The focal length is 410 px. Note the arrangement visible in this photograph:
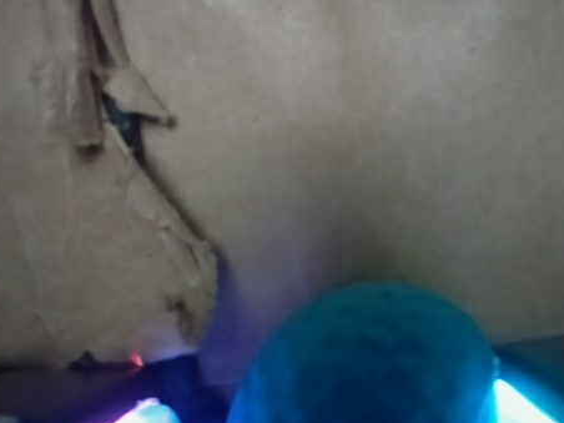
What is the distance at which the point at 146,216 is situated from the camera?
58 millimetres

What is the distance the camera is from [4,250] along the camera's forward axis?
5.8 cm

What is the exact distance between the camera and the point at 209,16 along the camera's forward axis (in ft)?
0.18

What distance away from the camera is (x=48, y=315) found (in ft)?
0.20

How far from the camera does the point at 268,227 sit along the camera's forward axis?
5.8cm

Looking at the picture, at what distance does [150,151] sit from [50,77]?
0.02 m

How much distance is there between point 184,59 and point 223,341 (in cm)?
4.0

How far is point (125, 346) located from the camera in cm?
6.0

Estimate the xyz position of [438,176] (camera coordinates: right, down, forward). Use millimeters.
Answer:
(22, -5, 57)

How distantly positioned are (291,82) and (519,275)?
0.04 metres

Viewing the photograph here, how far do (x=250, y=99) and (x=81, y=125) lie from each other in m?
0.02

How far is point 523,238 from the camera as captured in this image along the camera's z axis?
0.190ft

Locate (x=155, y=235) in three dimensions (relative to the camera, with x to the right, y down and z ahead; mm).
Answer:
(-18, 3, 59)

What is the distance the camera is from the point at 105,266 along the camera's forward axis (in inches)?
2.35

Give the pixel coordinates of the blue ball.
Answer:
(361, 419)
